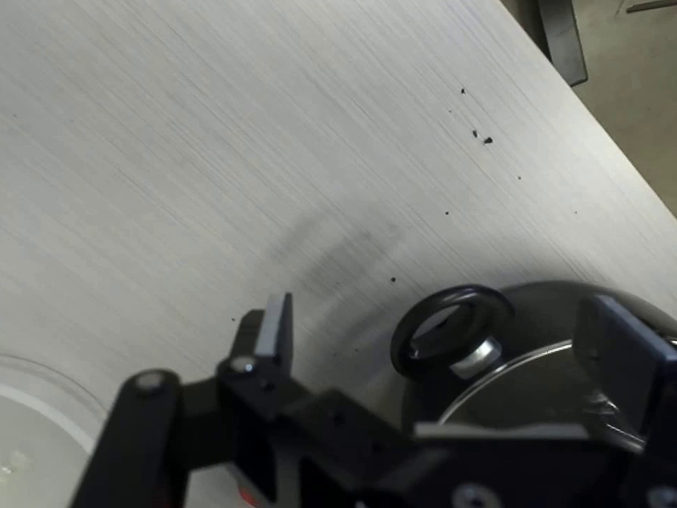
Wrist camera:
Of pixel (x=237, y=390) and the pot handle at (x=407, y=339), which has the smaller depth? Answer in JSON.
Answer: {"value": "pixel (x=237, y=390)"}
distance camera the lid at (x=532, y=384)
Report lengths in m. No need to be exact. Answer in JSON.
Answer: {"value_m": 0.33}
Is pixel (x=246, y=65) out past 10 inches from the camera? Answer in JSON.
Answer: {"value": true}
